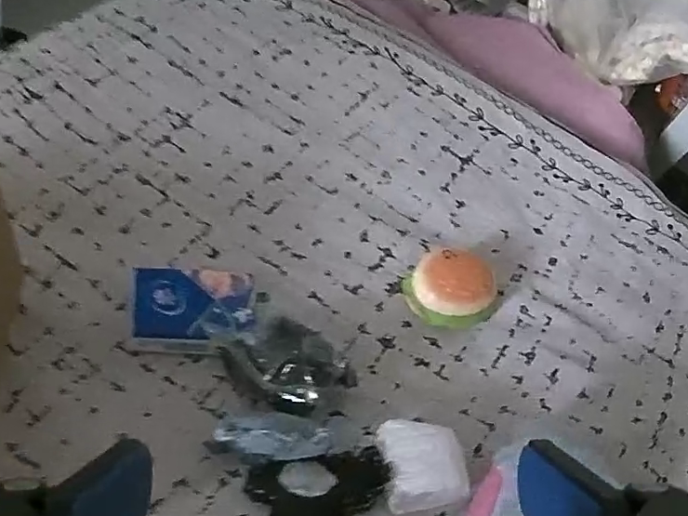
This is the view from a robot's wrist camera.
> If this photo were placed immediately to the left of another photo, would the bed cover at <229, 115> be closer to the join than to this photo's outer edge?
no
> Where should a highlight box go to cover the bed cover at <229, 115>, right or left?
left
